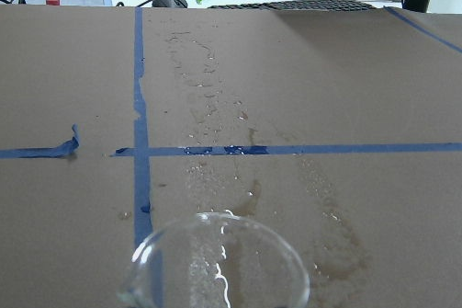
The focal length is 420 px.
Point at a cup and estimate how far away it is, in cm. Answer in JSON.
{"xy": [214, 267], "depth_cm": 20.7}
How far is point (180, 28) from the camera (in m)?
0.56
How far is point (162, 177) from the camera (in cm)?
26.6
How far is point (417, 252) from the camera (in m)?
0.22
